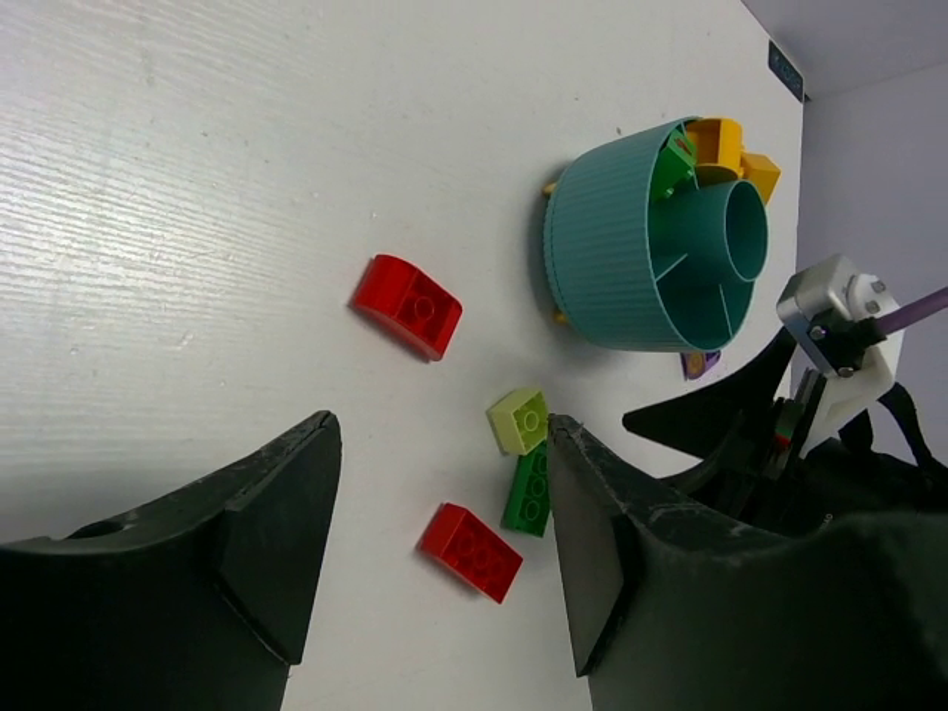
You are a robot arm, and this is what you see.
Is the green lego @ column 676, row 159's pixel x-coordinate less than half the image width?
no

Would a person facing the camera need to reach to their right to get the green lego @ column 676, row 159?
no

